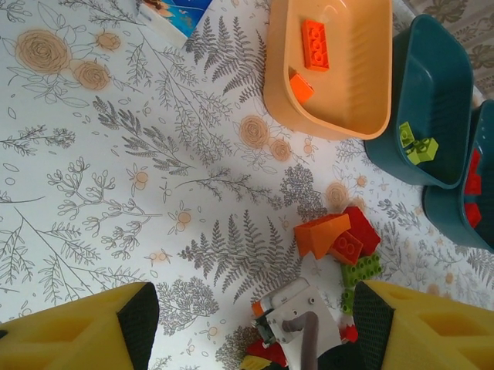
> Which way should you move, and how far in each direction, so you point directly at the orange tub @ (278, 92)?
1.1 in right / 0.8 in up.
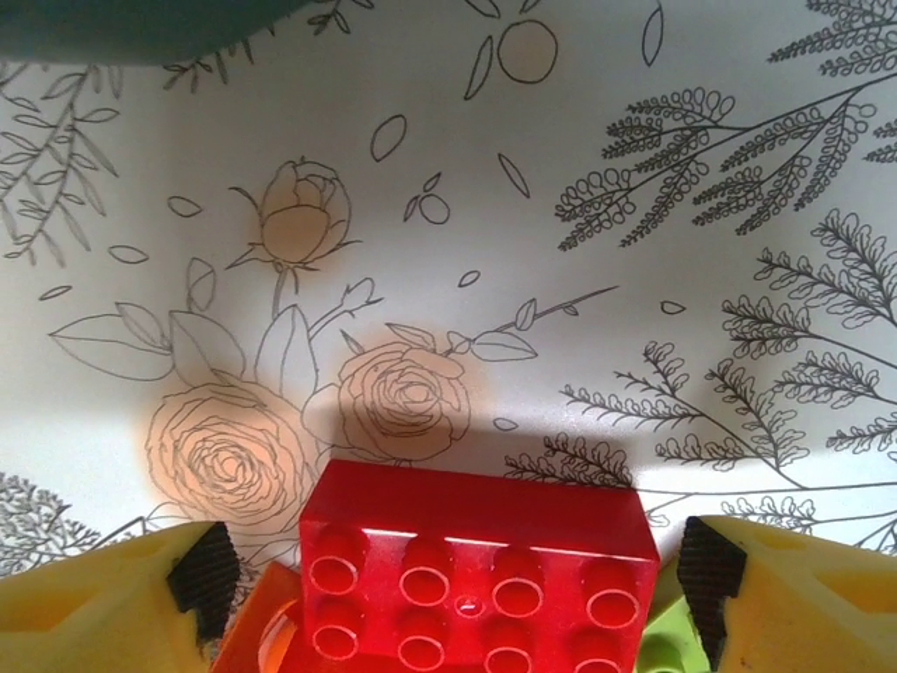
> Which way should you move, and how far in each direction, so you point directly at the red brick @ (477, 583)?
0.1 in right / 0.4 in down.
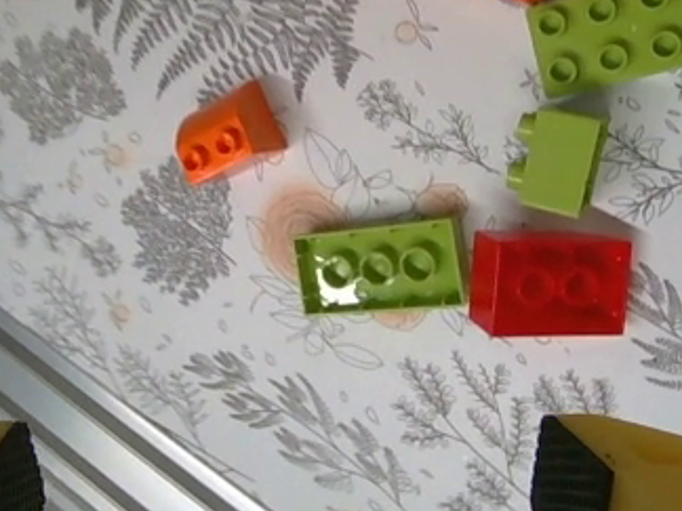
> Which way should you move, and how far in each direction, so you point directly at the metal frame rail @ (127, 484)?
2.7 in left / 9.1 in down.
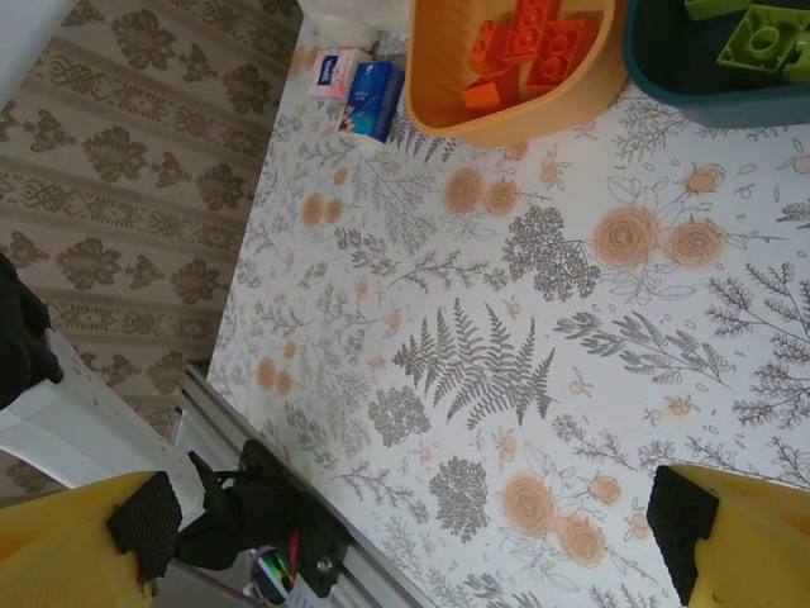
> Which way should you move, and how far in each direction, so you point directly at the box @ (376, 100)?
1.1 in left / 1.9 in up.
